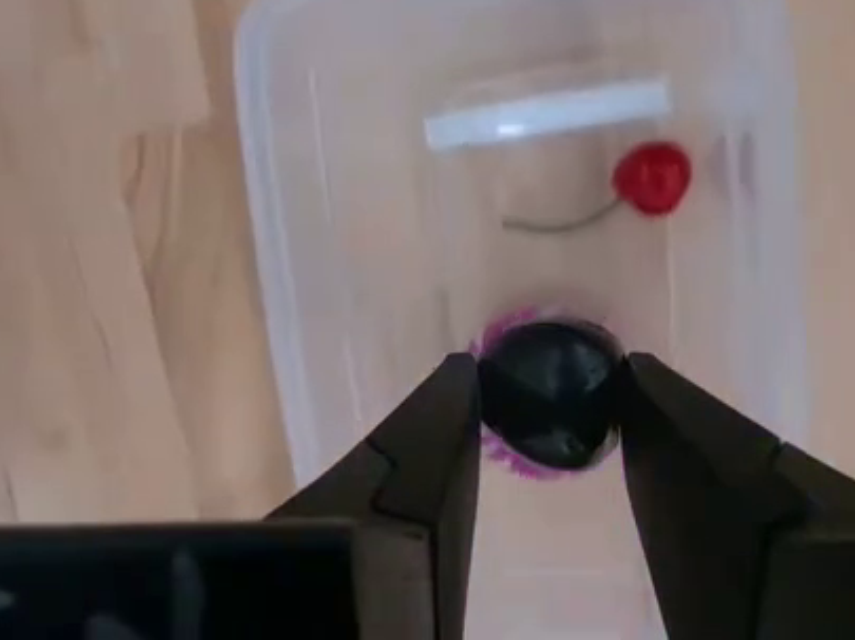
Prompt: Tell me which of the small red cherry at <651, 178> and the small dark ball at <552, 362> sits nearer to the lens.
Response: The small dark ball

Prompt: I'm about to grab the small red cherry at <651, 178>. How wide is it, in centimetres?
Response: 2 cm

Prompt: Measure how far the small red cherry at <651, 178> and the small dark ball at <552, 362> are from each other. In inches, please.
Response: 5 in

